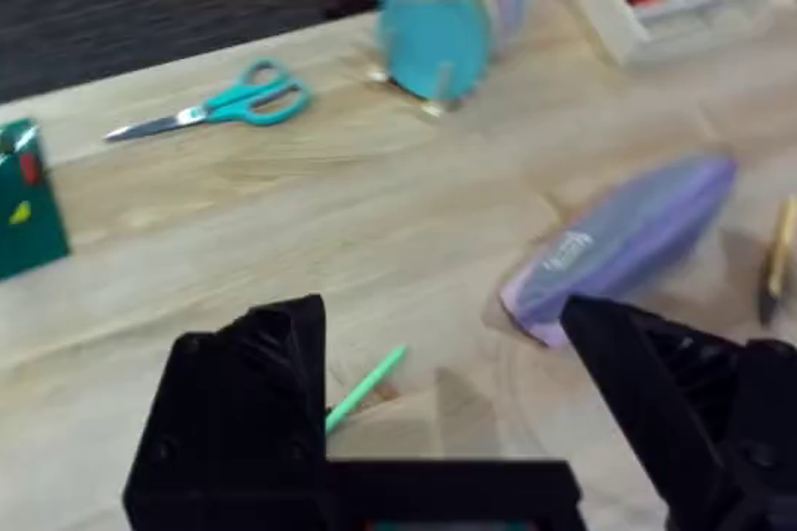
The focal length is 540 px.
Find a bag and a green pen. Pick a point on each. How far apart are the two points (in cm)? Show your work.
Bag: at (622, 244), depth ≈ 40.6 cm
Green pen: at (366, 387), depth ≈ 45.1 cm
Difference across the image ≈ 22.3 cm
Depth difference = 45.1 - 40.6 = 4.5 cm
Straight-line distance = √(difference across the image² + depth difference²) = √(22.3² + 4.5²) = 22.7 cm
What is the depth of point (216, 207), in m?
0.516
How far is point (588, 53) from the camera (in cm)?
58.9
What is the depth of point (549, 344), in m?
0.467
